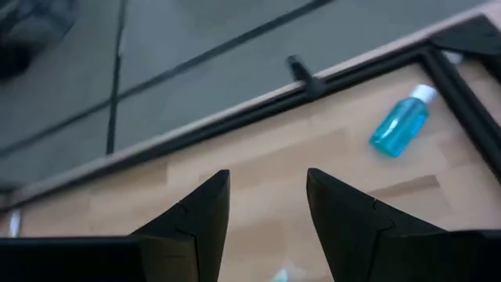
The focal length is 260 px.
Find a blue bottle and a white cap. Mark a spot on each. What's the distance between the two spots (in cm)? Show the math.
Blue bottle: at (402, 124), depth ≈ 29.1 cm
White cap: at (423, 92), depth ≈ 29.7 cm
Offset in the image plane ≈ 4.7 cm
Depth offset = 29.7 - 29.1 = 0.6 cm
Straight-line distance = √(offset in the image plane² + depth offset²) = √(4.7² + 0.6²) = 4.7 cm
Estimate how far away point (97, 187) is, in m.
0.468
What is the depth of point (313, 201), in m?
0.107
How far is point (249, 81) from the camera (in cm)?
146.4
